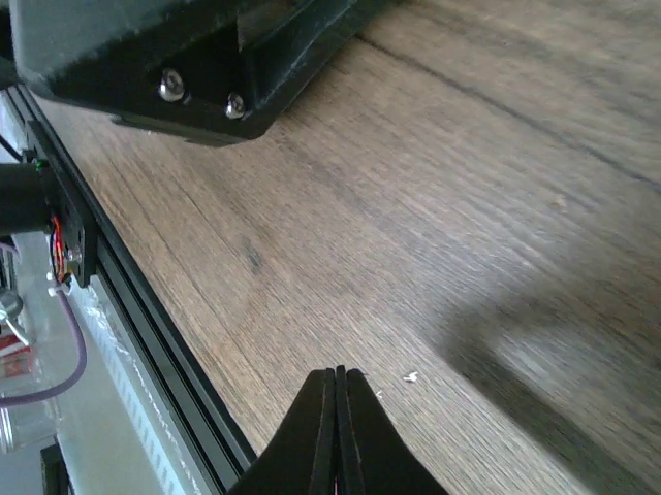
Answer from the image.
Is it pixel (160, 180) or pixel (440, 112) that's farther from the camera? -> pixel (160, 180)
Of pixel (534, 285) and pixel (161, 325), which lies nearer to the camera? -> pixel (534, 285)
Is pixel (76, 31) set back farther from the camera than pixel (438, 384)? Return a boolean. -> False
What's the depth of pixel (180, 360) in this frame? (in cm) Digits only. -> 23.1
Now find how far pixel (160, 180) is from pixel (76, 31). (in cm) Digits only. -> 15.6
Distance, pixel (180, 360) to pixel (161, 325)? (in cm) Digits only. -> 2.7
